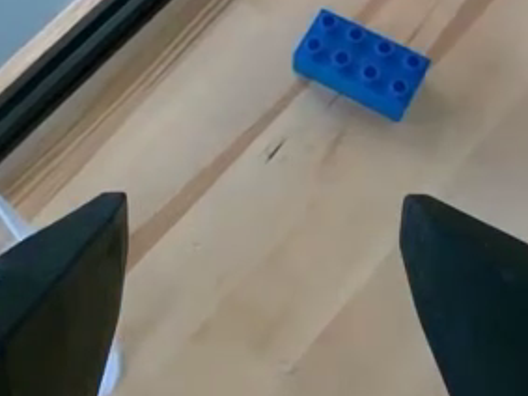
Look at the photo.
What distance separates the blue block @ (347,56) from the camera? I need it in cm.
Somewhere near 31.3 centimetres.
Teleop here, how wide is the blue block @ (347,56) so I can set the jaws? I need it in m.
0.035 metres wide.
